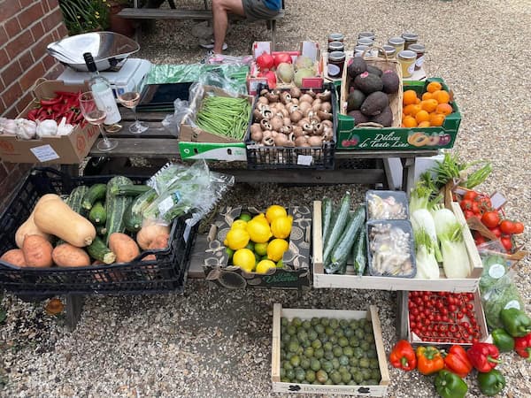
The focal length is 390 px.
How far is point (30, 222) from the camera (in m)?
2.453
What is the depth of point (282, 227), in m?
2.535
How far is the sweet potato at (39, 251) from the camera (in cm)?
229.7
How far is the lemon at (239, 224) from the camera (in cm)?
258.8
